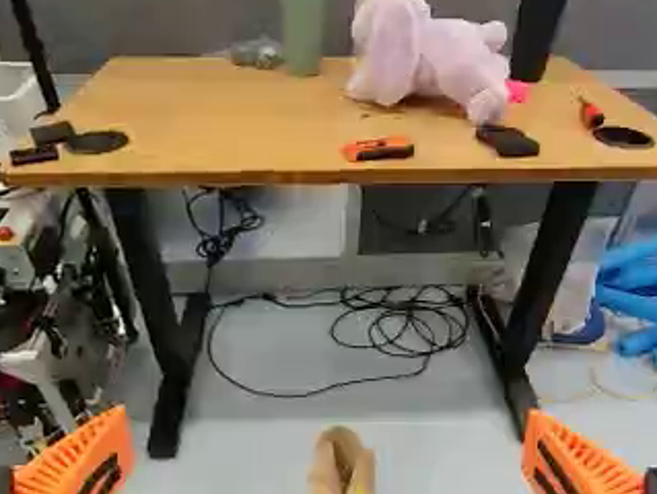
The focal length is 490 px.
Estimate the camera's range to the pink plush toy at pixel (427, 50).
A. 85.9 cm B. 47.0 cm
A

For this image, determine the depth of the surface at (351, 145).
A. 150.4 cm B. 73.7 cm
B

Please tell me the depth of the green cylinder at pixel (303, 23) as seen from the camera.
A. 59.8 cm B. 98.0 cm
B

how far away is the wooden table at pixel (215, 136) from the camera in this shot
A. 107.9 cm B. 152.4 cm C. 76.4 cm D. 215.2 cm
C

